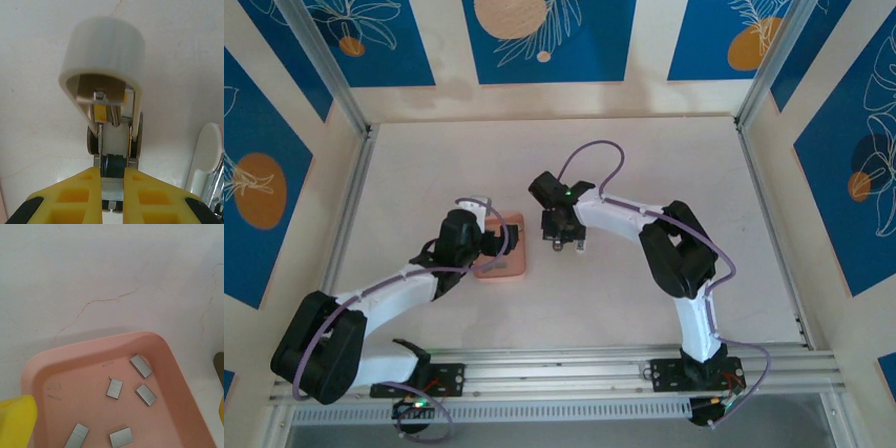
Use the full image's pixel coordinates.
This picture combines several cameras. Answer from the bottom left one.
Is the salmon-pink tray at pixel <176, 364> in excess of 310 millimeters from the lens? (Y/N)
N
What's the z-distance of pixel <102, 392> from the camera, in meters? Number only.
0.186
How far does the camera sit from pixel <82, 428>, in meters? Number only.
0.164
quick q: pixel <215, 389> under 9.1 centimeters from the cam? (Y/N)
N
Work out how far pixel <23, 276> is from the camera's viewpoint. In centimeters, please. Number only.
24.9
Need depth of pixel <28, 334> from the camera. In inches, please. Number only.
8.2
